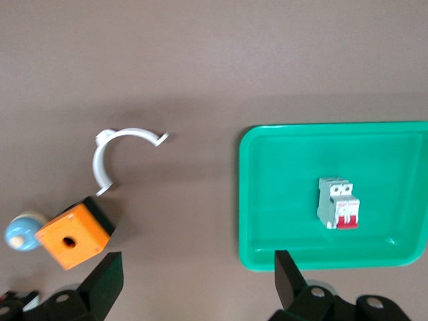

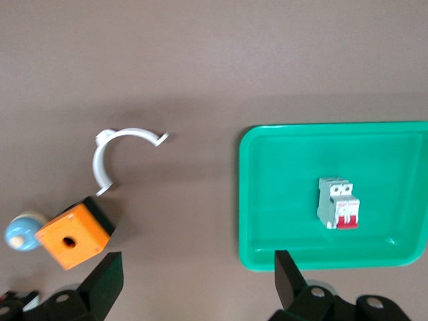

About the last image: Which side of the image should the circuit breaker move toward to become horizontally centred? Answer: left
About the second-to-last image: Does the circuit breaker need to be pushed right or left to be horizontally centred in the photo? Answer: left
